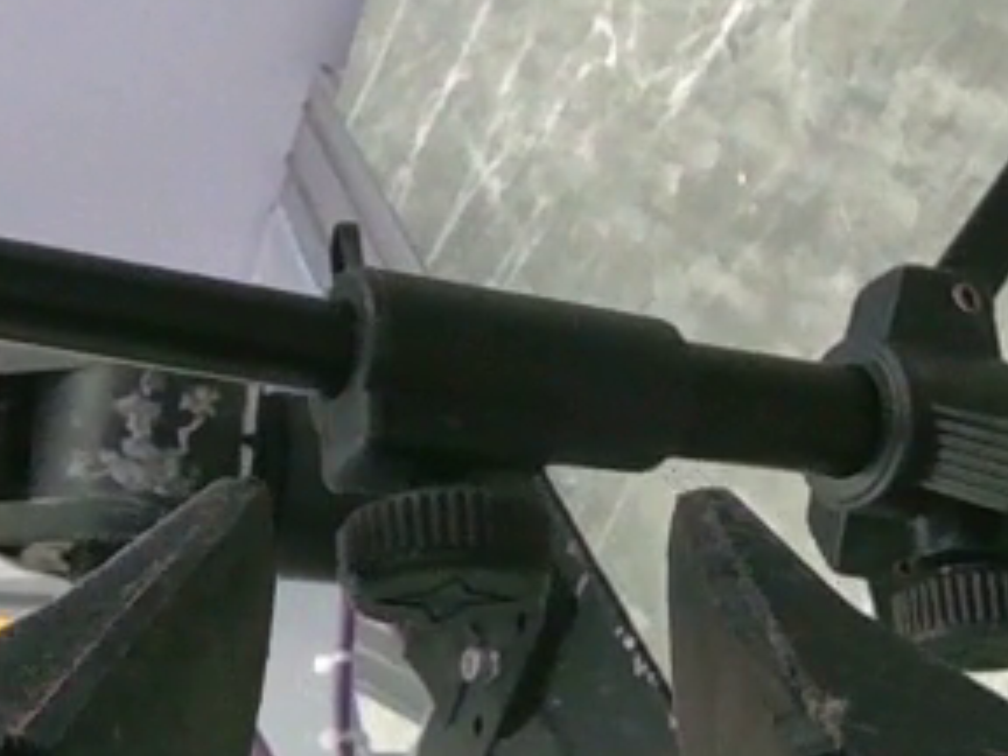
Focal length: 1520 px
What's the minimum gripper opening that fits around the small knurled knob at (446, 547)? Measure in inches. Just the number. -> 0.5
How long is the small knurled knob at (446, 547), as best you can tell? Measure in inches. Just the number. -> 0.9
